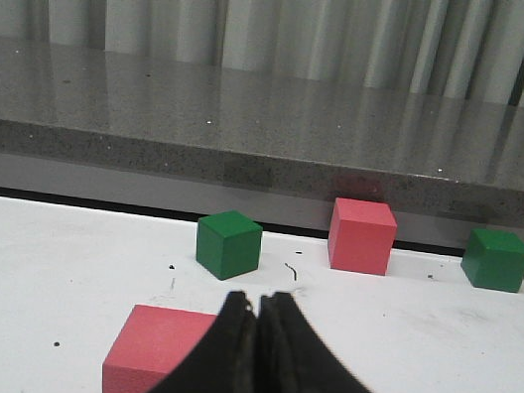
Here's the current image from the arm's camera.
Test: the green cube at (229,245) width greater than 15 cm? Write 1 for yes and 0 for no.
0

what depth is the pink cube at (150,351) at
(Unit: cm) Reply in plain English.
From where the picture was taken, the pink cube at (150,351) is about 28.9 cm away.

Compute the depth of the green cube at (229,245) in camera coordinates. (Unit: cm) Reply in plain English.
From where the picture was taken, the green cube at (229,245) is about 46.8 cm away.

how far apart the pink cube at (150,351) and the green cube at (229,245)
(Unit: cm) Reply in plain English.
The straight-line distance between the pink cube at (150,351) and the green cube at (229,245) is 18.9 cm.

